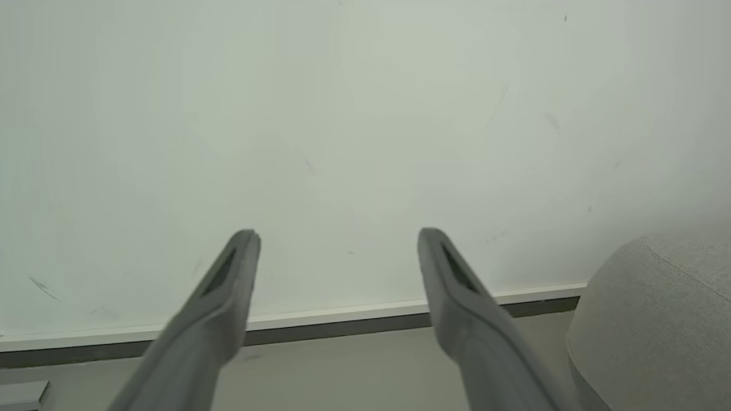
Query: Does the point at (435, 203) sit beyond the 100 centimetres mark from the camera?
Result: no
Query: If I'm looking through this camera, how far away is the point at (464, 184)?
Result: 73.2 centimetres
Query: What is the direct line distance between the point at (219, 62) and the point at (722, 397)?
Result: 73.0 centimetres
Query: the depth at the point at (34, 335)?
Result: 65.6 centimetres
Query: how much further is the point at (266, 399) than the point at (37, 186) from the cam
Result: 11.3 centimetres
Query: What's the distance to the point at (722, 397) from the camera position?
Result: 42.9 centimetres
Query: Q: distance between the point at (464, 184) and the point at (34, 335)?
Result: 83.9 centimetres
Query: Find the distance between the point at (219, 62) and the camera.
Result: 55.2 centimetres
